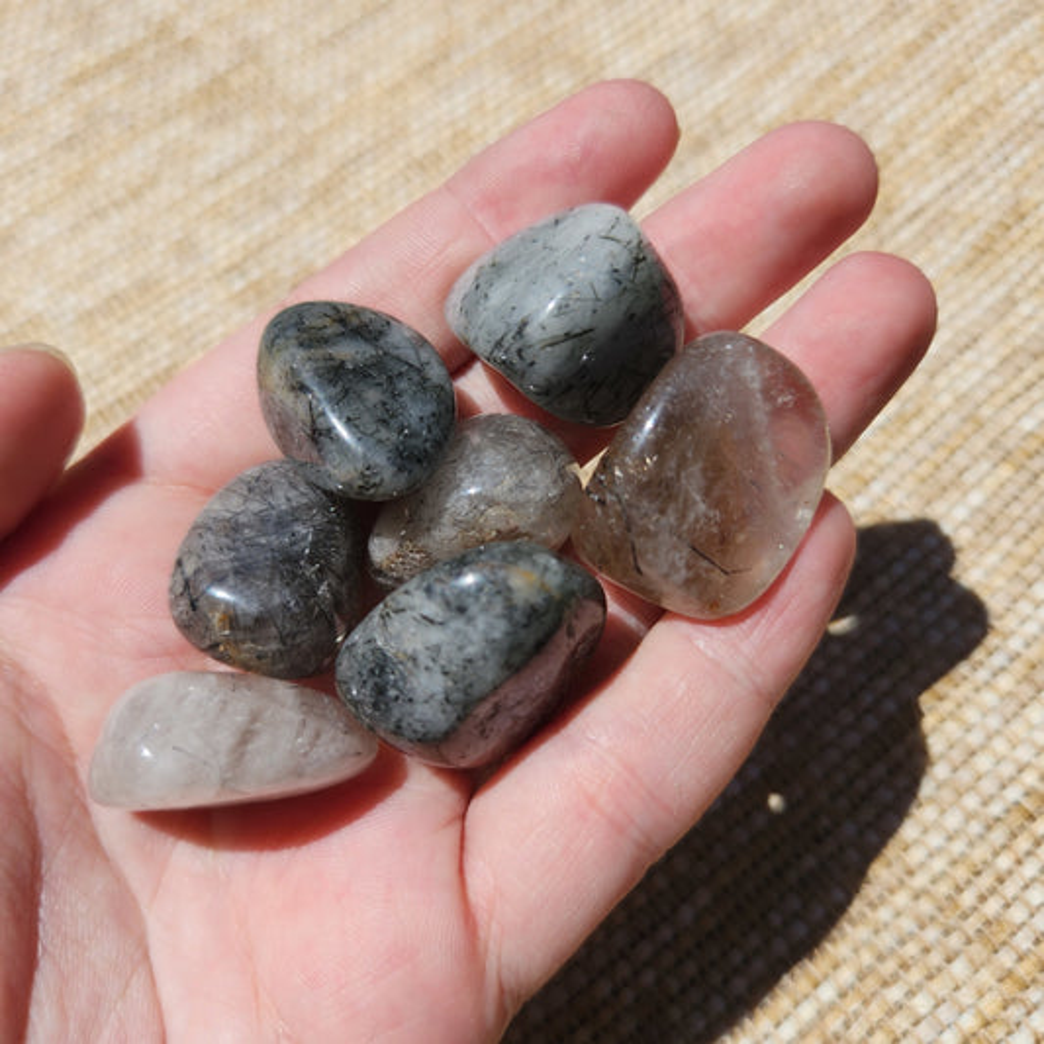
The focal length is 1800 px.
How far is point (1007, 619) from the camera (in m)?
0.21
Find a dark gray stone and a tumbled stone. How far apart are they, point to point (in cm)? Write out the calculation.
Dark gray stone: pixel (473, 653), depth ≈ 17.0 cm
Tumbled stone: pixel (222, 743), depth ≈ 17.2 cm
Gap across the image ≈ 2.6 cm
Depth gap = 17.2 - 17.0 = 0.2 cm
Straight-line distance = √(gap across the image² + depth gap²) = √(2.6² + 0.2²) = 2.6 cm
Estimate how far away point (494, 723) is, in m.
0.17
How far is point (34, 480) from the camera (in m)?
0.19
